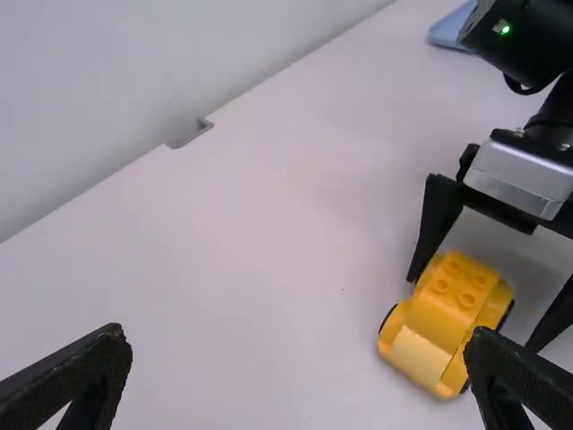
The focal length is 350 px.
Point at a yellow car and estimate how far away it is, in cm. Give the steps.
Pixel: (443, 319)
Opposite edges: (410, 378), (479, 262)
Span in the image = √((479 - 410)² + (378 - 262)²) = 135 px
Real span ≈ 8.6 cm
Depth = focal length × real span / span in the image = 350 × 8.6 / 135 = 22.3 cm
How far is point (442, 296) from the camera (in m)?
0.210
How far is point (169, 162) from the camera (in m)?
0.430
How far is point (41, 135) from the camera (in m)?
0.383
